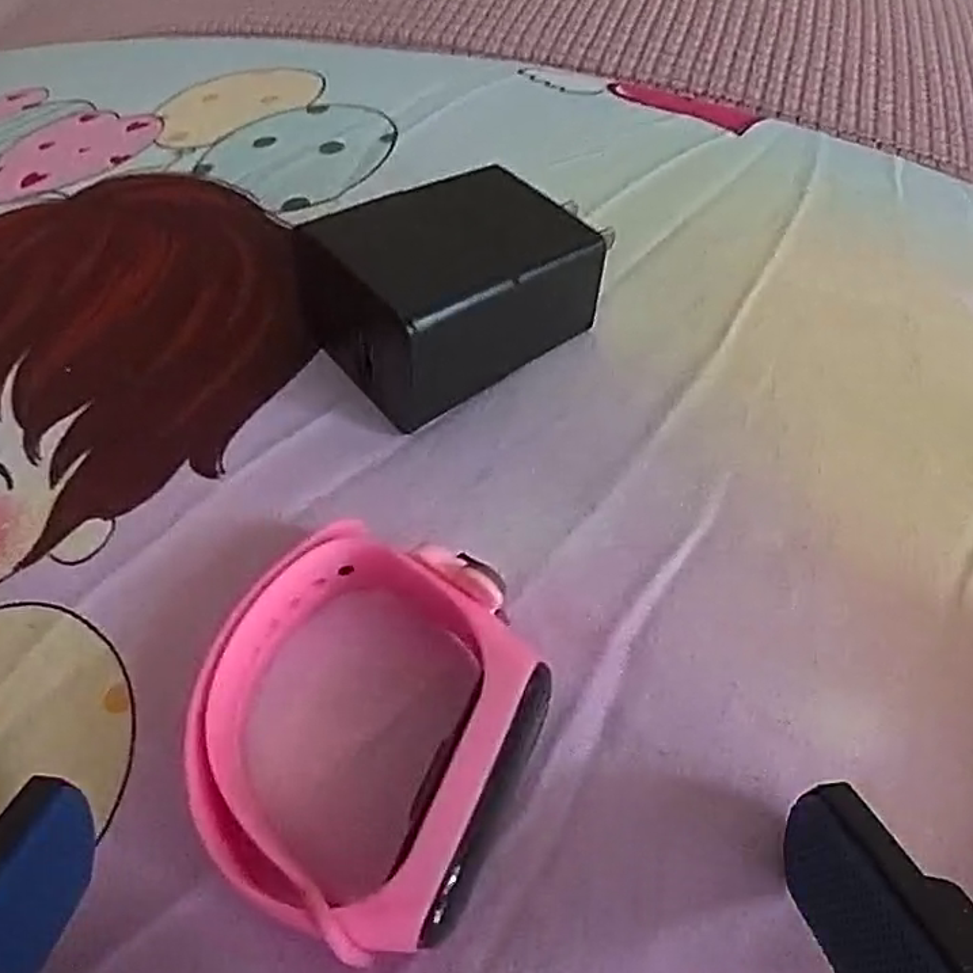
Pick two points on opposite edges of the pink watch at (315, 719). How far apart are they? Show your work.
Actual size ≈ 4.9 cm
Opposite edges: (202, 670), (507, 804)
Size in the image = √((507 − 202)² + (804 − 670)²) = 333 px
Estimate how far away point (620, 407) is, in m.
0.160
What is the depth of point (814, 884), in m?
0.098
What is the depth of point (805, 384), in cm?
15.9
